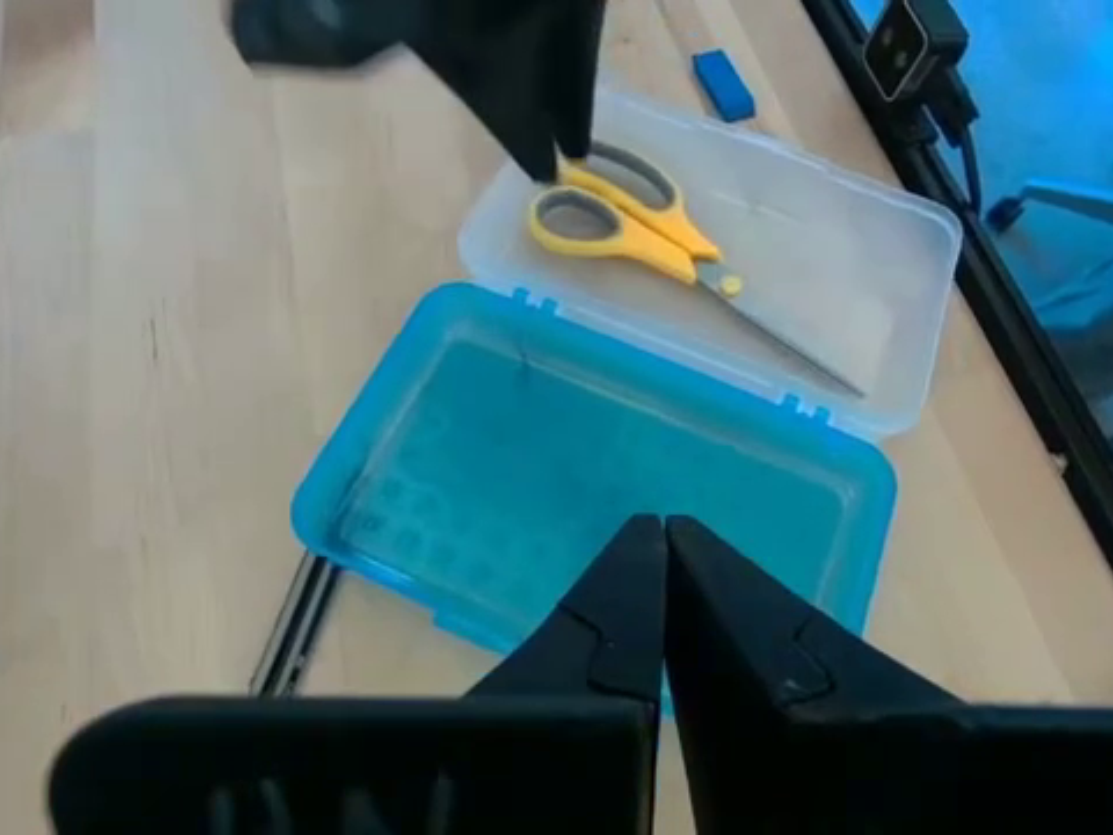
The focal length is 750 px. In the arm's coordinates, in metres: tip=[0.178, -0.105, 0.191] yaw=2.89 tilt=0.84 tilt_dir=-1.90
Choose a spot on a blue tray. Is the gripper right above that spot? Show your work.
Blue tray: at (527, 432)
Going straight down, the gripper lands at: (576, 720)
Error right in the image ≈ -0.024 m
Error up in the image ≈ 0.121 m
Image right, in the arm's axes = (cos(yaw), sin(yaw)) = (cos(2.89), sin(2.89)) = (-0.969, 0.249)
Image up, in the arm's axes = (-sin(yaw), cos(yaw)) = (-0.249, -0.969)
Move = error right * image right + error up * image up = -0.024 * (-0.969, 0.249) + 0.121 * (-0.249, -0.969) = (-0.007, -0.123) m
Goal = tip + move = (0.178, -0.105) + (-0.007, -0.123) = (0.171, -0.228) m
Distance to move = sqrt((-0.007)^2 + (-0.123)^2) = 0.123 m
Lined up (within 0.02 m)? 0.123 >= 0.02, so no
